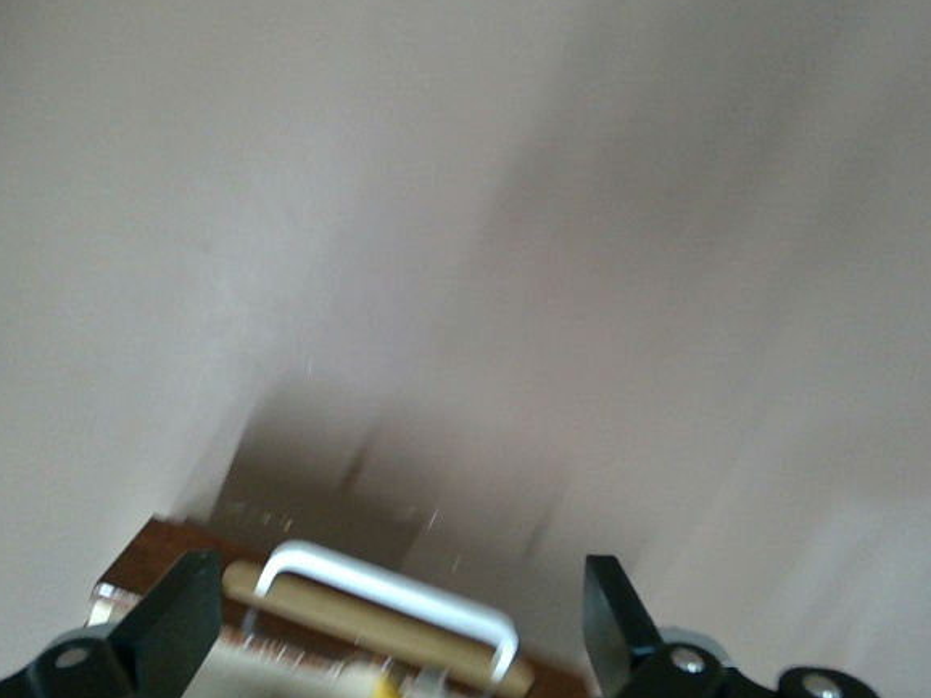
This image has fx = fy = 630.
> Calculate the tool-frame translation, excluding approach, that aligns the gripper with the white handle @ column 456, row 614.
It's 18 millimeters right and 135 millimeters down in the gripper's frame.
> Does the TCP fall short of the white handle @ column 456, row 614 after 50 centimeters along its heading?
nope
